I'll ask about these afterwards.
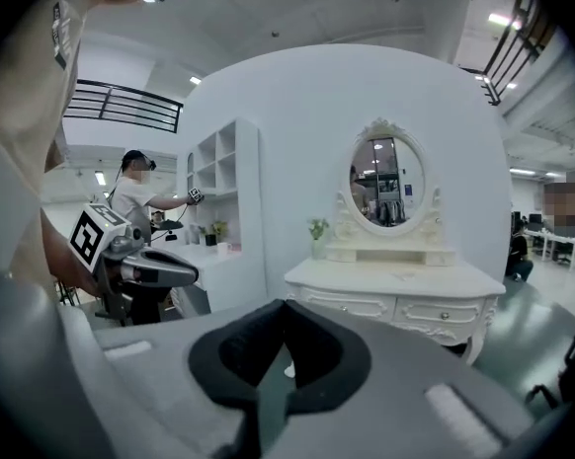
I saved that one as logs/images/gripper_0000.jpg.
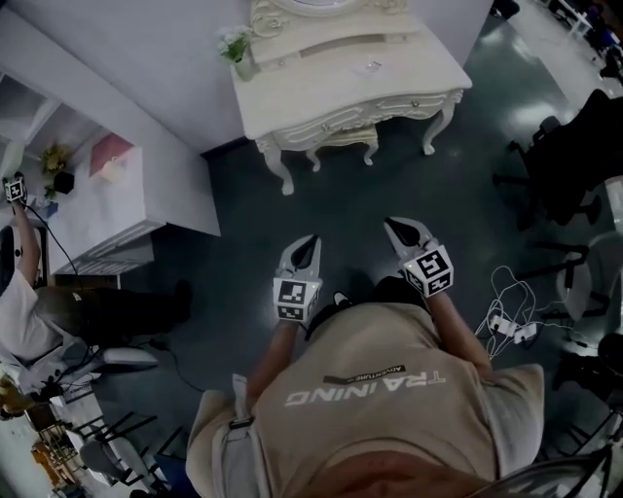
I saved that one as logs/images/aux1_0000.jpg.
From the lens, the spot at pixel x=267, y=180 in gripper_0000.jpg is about 1311 millimetres away.
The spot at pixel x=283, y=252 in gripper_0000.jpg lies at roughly 1302 millimetres from the camera.
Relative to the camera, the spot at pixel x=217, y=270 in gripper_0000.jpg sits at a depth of 980 millimetres.
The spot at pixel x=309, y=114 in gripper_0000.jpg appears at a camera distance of 1022 millimetres.
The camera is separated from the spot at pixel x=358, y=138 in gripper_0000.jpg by 834 millimetres.
